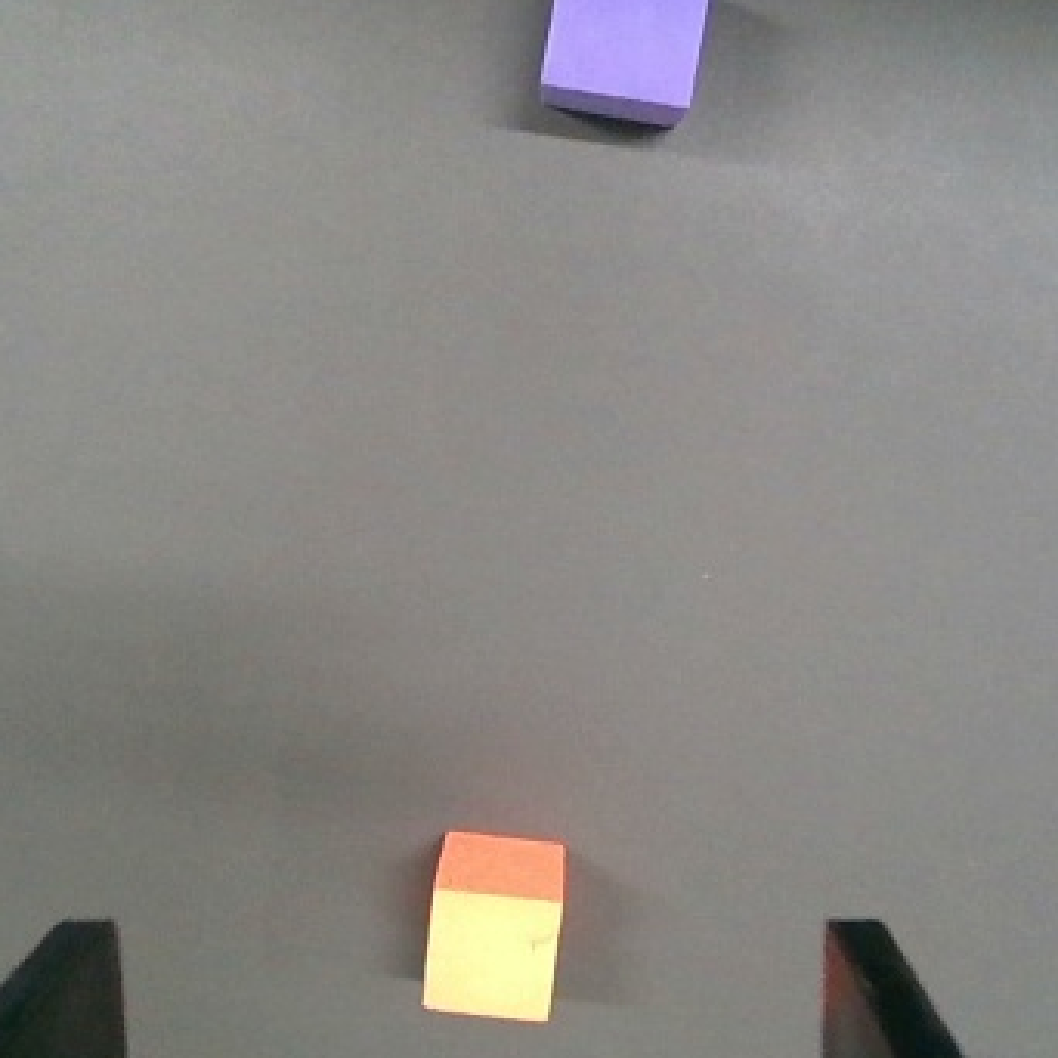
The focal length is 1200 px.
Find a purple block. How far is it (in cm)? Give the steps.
Position in the image: (626, 32)
Edge pixels: (550, 16), (700, 41)
Apparent size = sqrt((700 - 550)^2 + (41 - 16)^2) = 152 px
Real size: about 6.2 cm
Distance from the camera = focal length * real size / apparent size = 1200 * 6.2 / 152 = 48.9 cm
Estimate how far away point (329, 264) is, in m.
0.560
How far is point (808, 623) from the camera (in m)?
0.587
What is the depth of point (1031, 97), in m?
0.538
